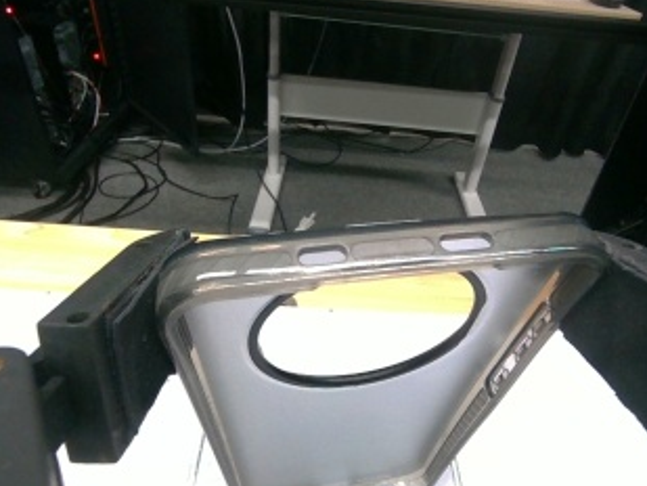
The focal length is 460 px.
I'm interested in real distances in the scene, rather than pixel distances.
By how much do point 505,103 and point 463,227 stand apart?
214.6 centimetres

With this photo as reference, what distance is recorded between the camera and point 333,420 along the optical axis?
0.388ft

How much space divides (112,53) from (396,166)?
1229mm

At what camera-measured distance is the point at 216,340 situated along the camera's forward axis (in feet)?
0.266

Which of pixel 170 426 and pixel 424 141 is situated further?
pixel 424 141

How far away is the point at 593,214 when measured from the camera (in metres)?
1.199

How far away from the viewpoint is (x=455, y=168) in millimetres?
1977

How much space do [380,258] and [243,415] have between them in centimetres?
5.5

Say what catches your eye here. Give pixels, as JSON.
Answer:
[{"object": "phone case", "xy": [373, 357]}]

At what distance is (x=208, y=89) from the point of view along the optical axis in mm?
1804

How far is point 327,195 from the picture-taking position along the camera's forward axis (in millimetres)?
1736

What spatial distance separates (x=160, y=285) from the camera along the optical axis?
0.074 meters

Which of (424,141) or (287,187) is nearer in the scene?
(287,187)

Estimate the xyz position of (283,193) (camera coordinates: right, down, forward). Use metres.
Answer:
(-0.149, -0.186, 1.732)

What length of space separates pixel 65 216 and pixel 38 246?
130.3 centimetres

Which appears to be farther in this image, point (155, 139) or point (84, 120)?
point (155, 139)

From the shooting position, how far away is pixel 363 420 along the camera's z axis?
123 millimetres

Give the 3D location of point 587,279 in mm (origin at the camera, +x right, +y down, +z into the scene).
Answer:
(49, 7, 82)
